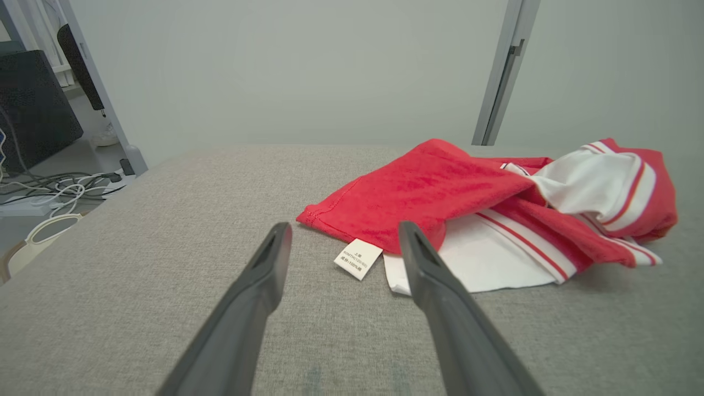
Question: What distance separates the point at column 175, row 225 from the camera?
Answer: Somewhere near 0.260 metres.

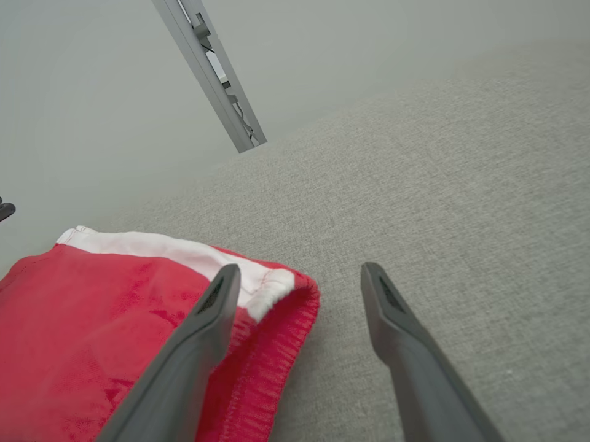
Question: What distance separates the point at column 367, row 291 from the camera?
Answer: Somewhere near 0.093 metres.

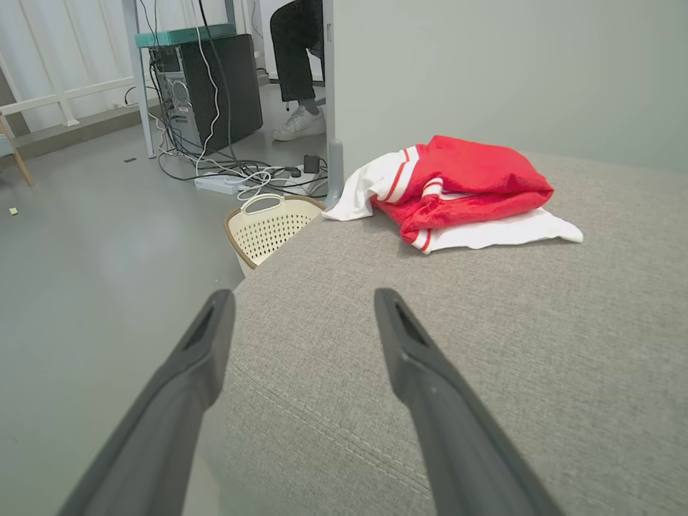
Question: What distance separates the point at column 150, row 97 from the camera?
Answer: Somewhere near 1.538 metres.

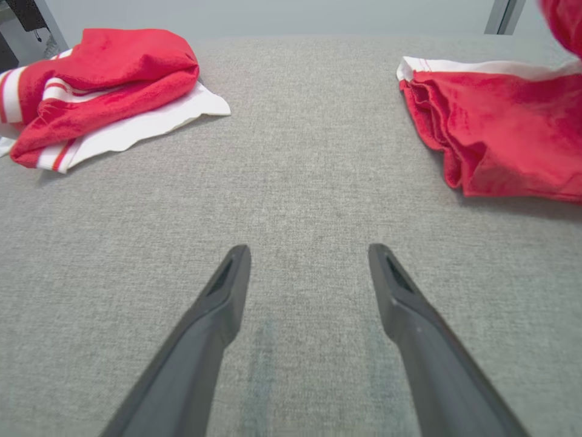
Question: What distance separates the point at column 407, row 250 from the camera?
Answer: Somewhere near 0.144 metres.

